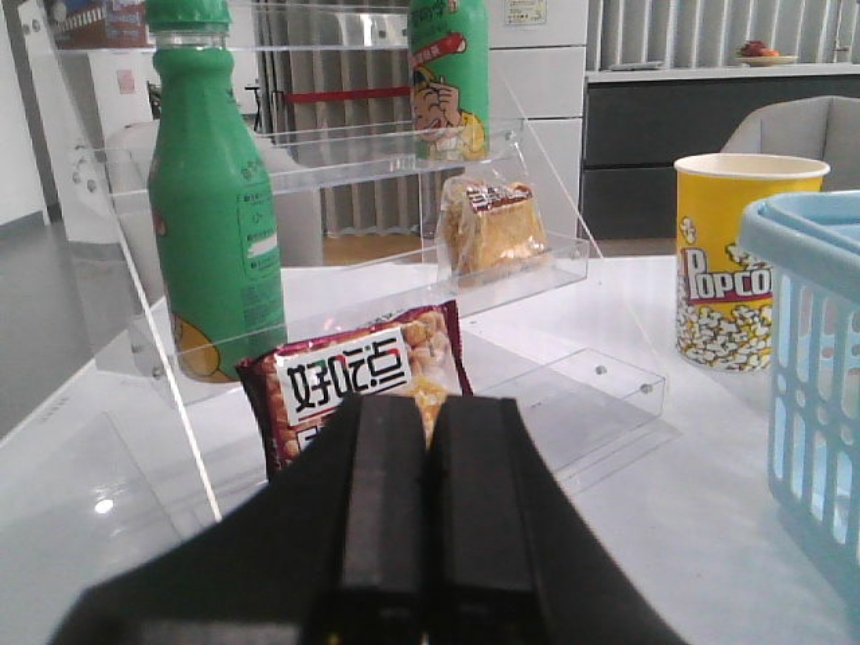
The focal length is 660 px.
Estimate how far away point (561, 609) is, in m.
0.067
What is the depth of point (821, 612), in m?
0.337
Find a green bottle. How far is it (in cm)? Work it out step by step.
Location: (210, 187)
Endpoints: (149, 196), (269, 179)
Size in pixels = √((269 - 149)² + (196 - 179)²) = 121 px
Actual size ≈ 6.3 cm
Distance = focal length · actual size / size in pixels = 660 · 6.3 / 121 = 34.4 cm
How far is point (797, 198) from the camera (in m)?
0.386
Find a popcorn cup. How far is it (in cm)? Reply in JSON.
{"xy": [723, 316], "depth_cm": 57.5}
